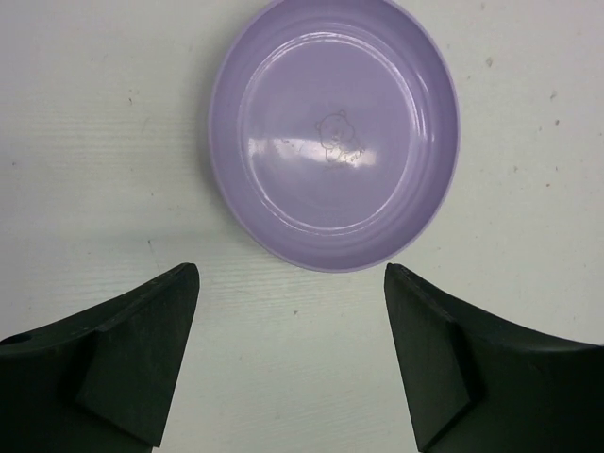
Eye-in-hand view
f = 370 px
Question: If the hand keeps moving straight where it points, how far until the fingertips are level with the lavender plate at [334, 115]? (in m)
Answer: 0.161 m.

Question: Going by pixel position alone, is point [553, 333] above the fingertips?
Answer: No.

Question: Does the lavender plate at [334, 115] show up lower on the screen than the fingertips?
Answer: No.

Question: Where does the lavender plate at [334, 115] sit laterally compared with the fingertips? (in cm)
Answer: Right 2.9 cm.

